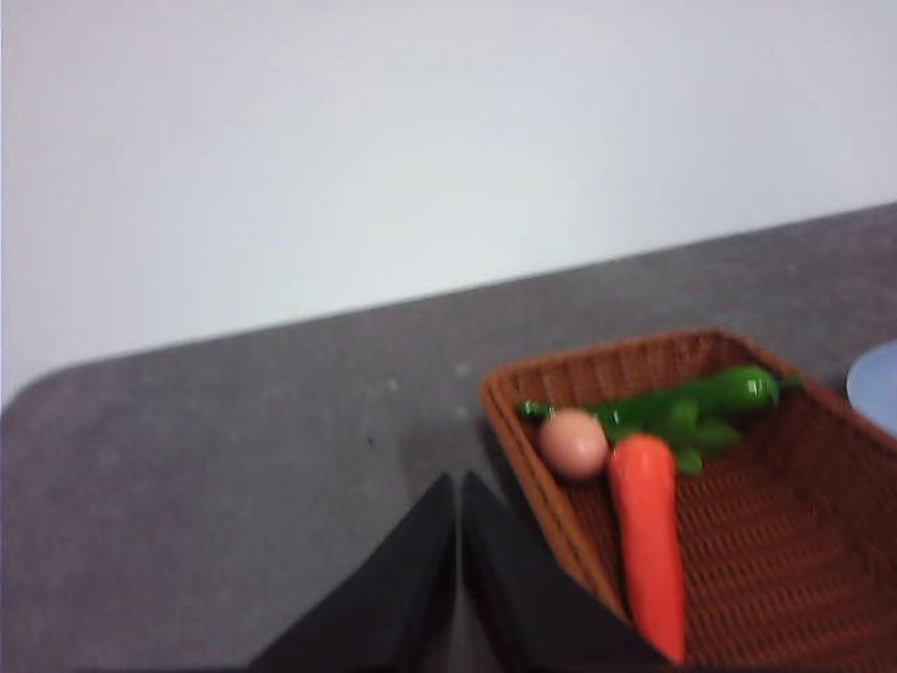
the peach-pink fruit, width
A rough figure will do. Reply in plain English. roughly 43 millimeters
the depth at the orange carrot? A rough figure will do. Reply in plain English. Looks like 321 millimeters.
Can you tell how far the peach-pink fruit is from the camera? A rough figure will do. Reply in plain English. Roughly 391 millimeters.
